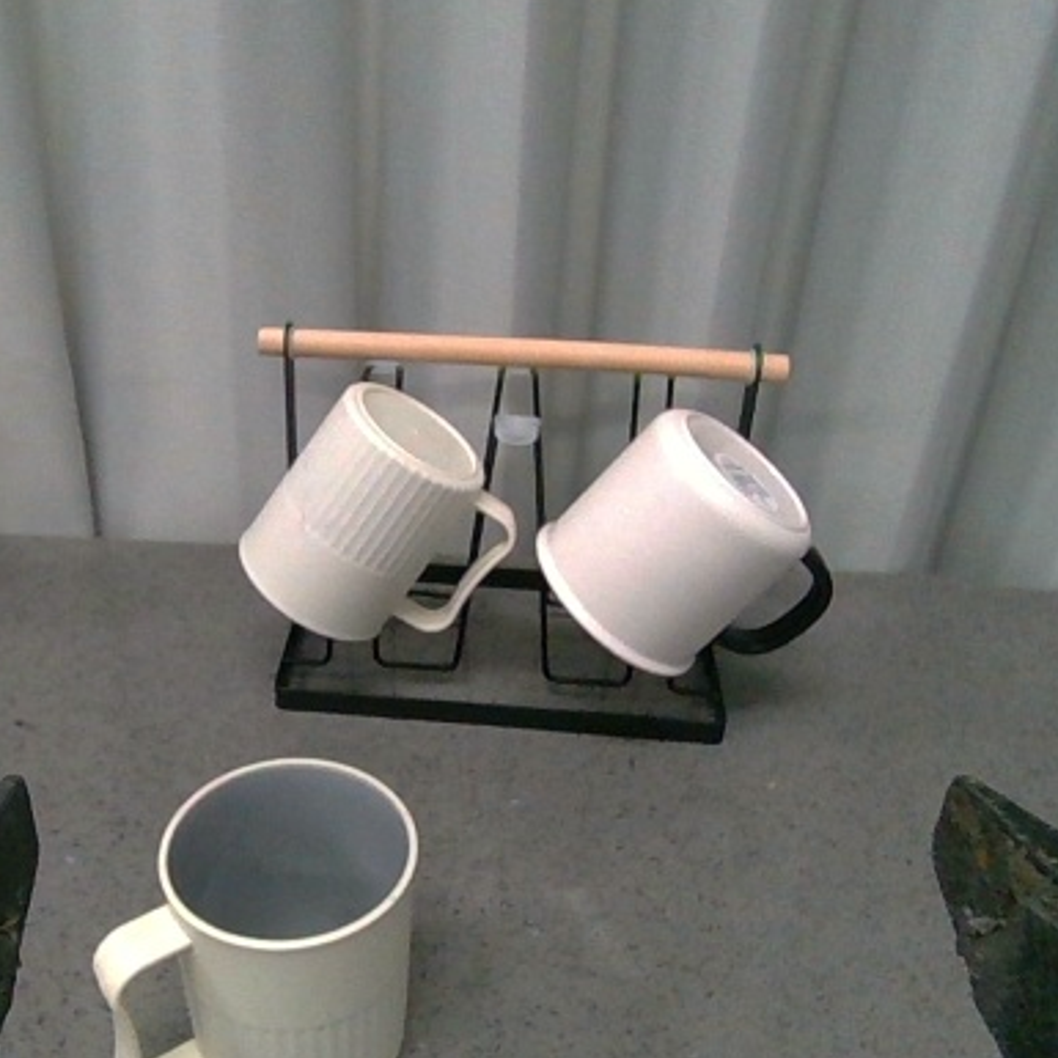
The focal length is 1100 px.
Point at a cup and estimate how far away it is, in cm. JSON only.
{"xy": [289, 856], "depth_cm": 40.8}
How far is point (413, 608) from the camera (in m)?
0.539
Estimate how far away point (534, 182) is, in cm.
58.3
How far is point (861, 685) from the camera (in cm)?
58.3
